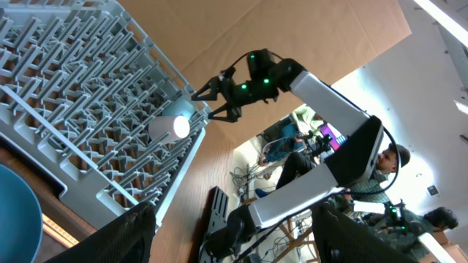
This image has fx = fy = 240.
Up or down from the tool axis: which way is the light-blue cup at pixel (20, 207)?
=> Move down.
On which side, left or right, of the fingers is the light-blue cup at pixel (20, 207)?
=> Left, I think.
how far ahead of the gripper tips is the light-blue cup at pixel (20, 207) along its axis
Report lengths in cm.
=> 16.4 centimetres or so.
